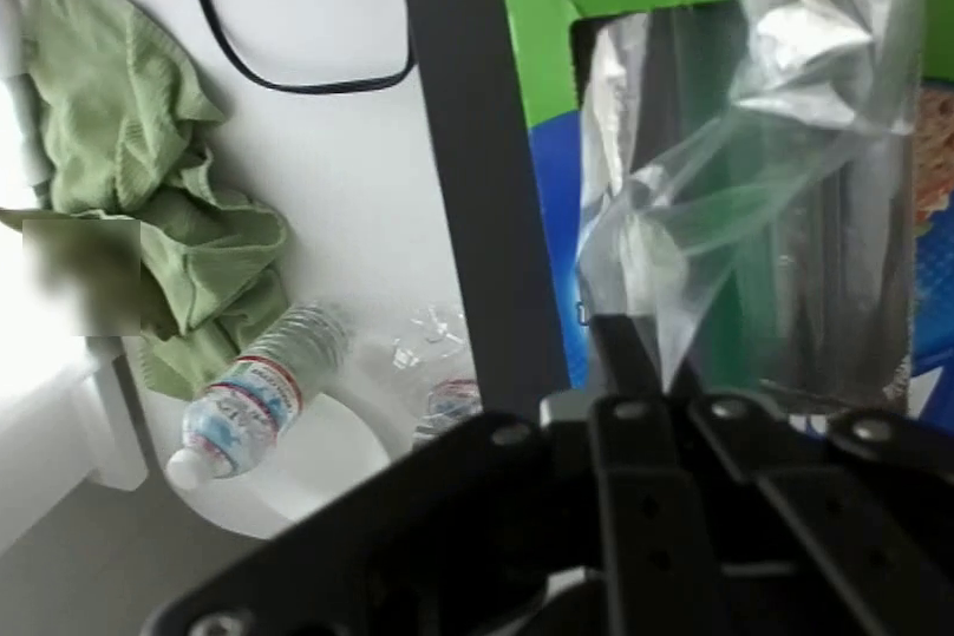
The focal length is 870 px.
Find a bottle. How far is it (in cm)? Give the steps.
Location: (237, 417)
Edges: (229, 370), (287, 427)
Apparent span = sqrt((287 - 229)^2 + (427 - 370)^2) = 81 px
Physical span ≈ 5.7 cm
Distance = focal length * physical span / apparent span = 870 * 5.7 / 81 = 61.2 cm
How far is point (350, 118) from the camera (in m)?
0.607
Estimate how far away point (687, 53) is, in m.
0.230
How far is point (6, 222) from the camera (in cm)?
65.8
